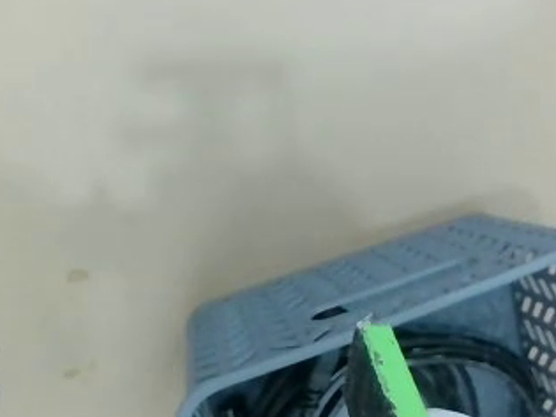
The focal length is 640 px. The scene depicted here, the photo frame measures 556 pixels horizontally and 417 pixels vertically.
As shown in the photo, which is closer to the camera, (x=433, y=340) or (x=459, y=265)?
(x=459, y=265)

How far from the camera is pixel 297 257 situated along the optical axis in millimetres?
365

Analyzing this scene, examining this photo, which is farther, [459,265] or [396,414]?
[459,265]

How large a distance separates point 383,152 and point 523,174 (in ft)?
0.32

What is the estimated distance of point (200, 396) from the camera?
238 mm

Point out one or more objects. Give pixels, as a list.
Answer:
- sorted cable [496,387]

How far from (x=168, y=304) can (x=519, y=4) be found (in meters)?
0.28

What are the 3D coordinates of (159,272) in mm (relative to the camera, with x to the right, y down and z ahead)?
(-65, 36, 350)

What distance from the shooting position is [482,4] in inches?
14.14

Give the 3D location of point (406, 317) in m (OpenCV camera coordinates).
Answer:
(0.051, 0.043, 0.249)

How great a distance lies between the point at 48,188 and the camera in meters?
0.33

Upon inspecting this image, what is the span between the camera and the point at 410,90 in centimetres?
36.0

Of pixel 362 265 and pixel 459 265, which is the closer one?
pixel 459 265

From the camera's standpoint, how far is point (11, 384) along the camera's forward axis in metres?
0.34

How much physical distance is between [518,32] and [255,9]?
0.539ft

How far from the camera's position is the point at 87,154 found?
33.2cm

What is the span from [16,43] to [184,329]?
185 millimetres

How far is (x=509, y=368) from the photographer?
38.2cm
